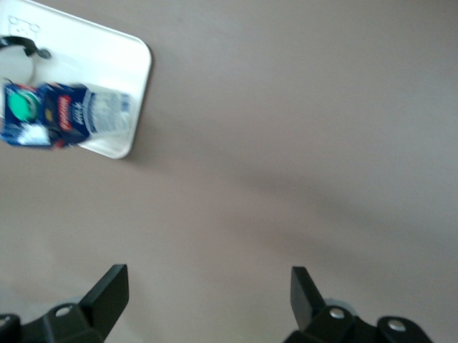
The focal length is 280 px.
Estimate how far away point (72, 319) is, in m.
0.10
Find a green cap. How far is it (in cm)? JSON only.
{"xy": [23, 103], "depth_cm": 31.5}
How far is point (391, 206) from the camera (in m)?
0.49
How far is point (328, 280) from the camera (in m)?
0.54
